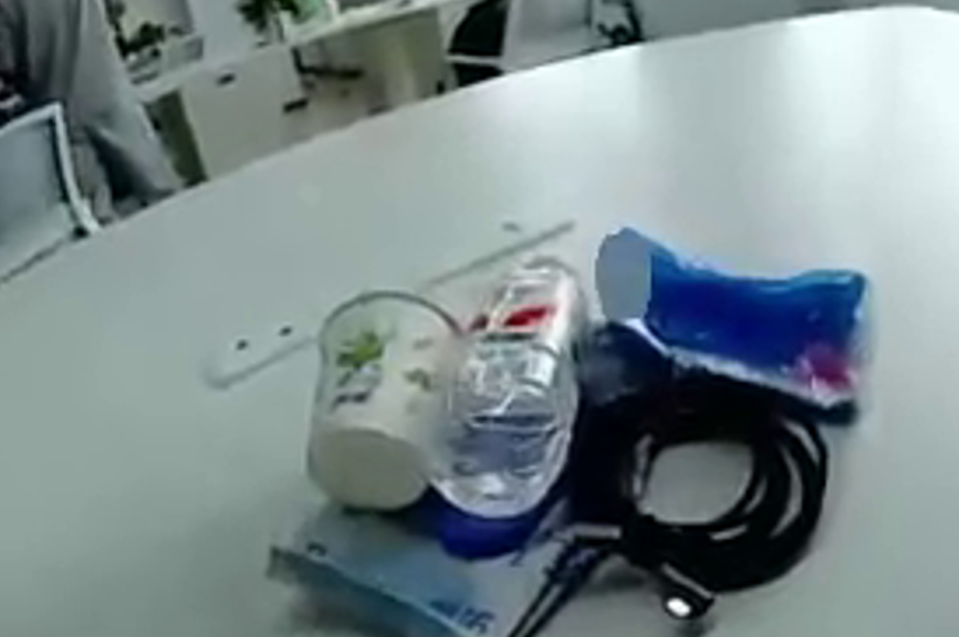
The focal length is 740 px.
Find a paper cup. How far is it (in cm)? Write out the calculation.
Pixel: (386, 348)
Opposite edges: (350, 507), (400, 296)
Span in the image = sqrt((400 - 350)**2 + (507 - 296)**2) = 217 px
Physical span ~ 9.8 cm
Distance = focal length * physical span / span in the image = 740 * 9.8 / 217 = 33.4 cm
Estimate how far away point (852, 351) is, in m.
0.353
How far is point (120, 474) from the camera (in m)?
0.391
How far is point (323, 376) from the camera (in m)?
0.317
